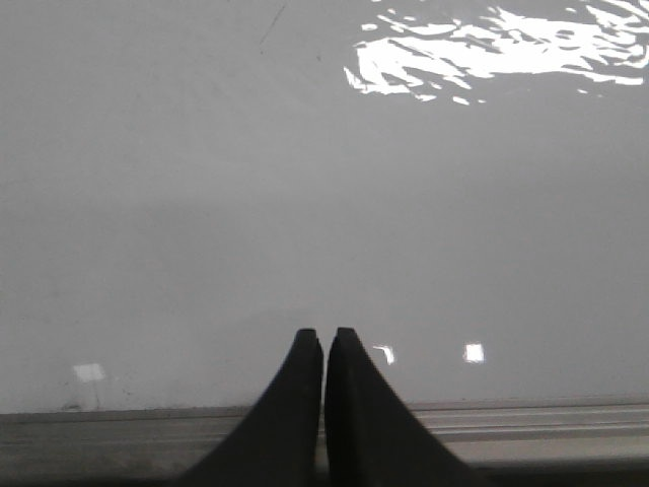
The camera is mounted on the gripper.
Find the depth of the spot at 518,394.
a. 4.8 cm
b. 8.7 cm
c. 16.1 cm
c
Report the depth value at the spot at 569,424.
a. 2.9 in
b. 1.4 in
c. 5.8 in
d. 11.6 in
c
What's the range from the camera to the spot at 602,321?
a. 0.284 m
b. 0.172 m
b
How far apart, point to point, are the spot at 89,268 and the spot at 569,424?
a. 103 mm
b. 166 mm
b
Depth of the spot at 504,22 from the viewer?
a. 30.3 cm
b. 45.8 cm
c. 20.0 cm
c
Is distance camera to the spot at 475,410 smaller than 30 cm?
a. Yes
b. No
a
